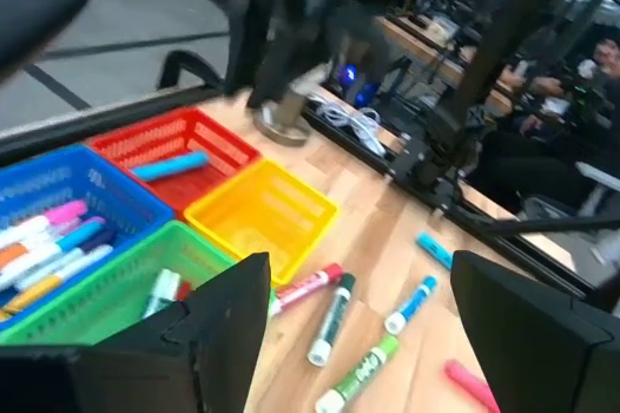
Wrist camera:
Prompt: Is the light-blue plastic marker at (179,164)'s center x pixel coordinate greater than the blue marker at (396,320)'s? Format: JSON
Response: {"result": "no"}

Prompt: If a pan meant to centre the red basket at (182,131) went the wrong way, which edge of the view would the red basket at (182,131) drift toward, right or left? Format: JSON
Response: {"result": "left"}

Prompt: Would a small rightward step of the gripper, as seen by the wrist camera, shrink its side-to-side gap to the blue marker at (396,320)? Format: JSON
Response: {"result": "yes"}

